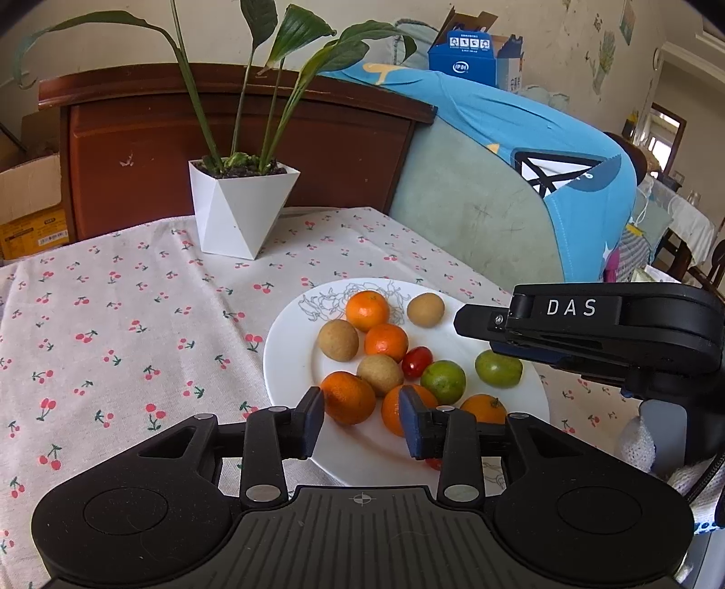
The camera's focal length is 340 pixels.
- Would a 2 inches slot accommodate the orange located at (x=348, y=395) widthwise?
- yes
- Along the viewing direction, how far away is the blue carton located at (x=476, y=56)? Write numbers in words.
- seventeen inches
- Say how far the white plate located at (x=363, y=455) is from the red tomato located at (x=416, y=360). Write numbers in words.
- three inches
